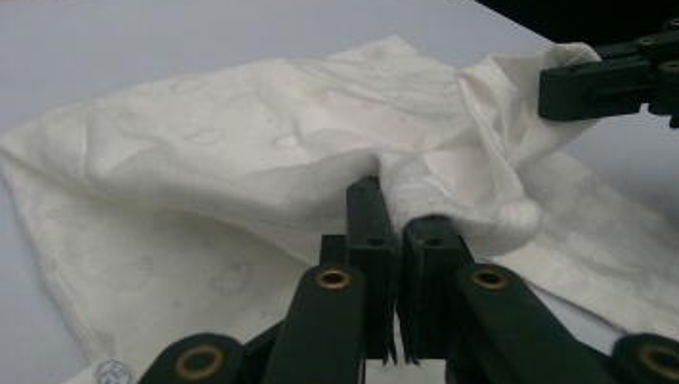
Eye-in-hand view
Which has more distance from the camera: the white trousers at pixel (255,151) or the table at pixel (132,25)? table
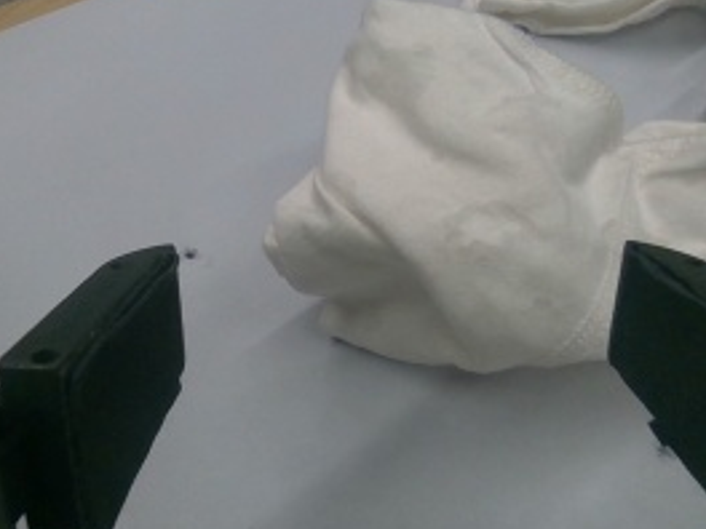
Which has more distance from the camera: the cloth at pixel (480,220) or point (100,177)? point (100,177)
